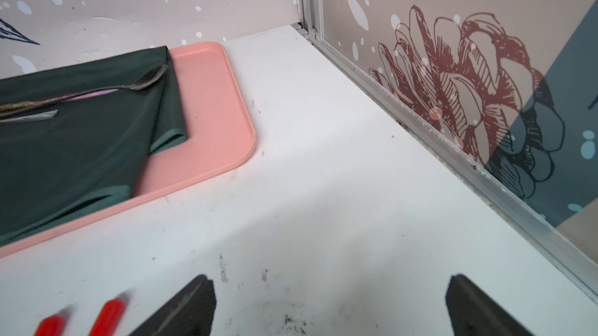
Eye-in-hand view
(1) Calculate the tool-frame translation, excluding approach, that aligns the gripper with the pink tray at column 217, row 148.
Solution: Left by 11.9 cm; down by 2.8 cm
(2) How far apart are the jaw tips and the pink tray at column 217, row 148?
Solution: Approx. 21.0 cm
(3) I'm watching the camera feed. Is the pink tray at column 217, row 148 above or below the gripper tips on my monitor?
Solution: Above
